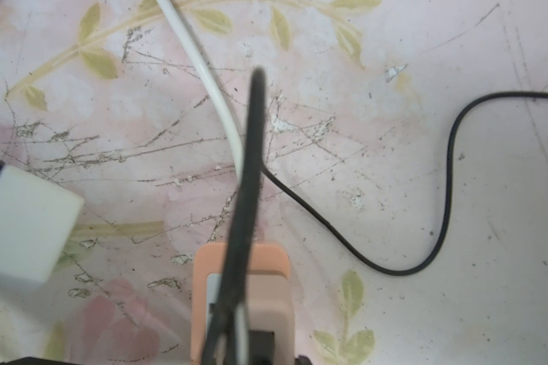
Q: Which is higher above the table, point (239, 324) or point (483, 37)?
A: Point (239, 324).
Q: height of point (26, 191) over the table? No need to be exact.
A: 4 in.
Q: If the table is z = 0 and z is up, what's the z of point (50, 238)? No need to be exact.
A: 4 in.
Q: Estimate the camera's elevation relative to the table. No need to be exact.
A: 6 in.
